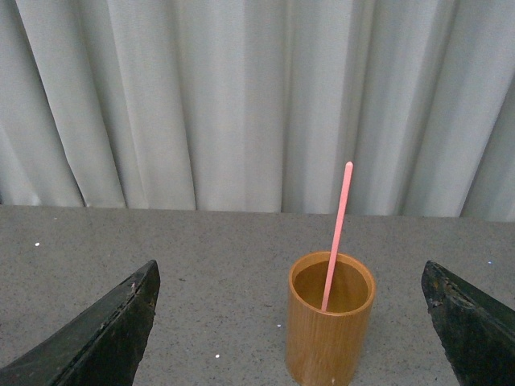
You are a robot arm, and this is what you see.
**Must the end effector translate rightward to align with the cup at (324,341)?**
Yes

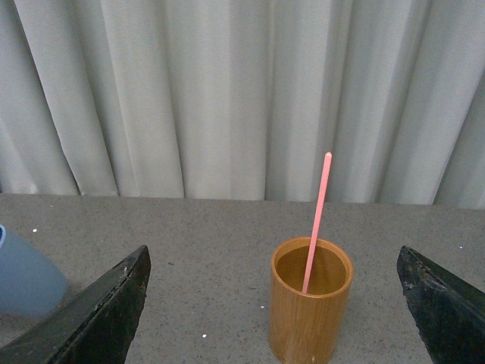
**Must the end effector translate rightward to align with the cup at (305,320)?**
Yes

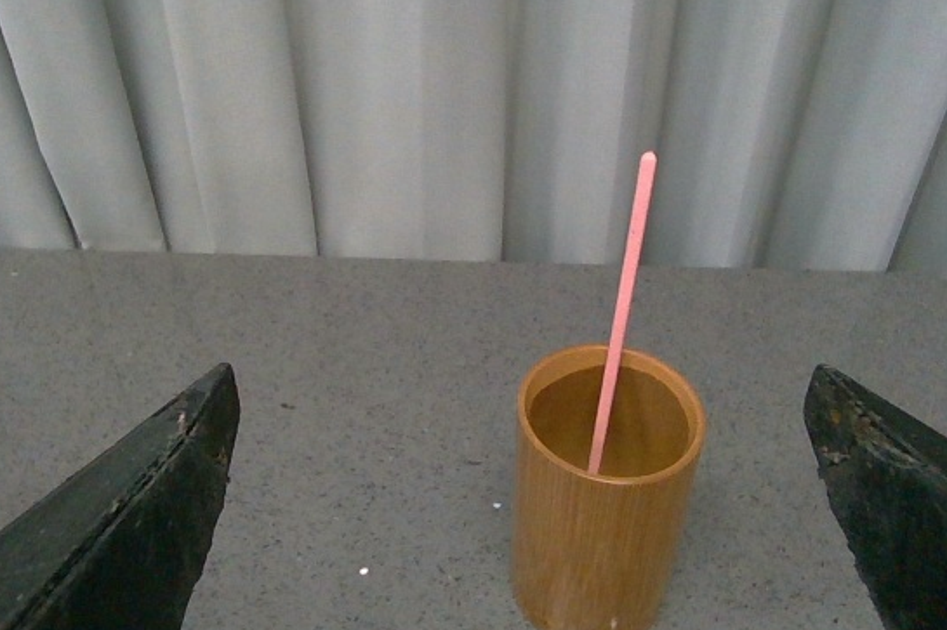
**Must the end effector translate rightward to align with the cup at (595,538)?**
Yes

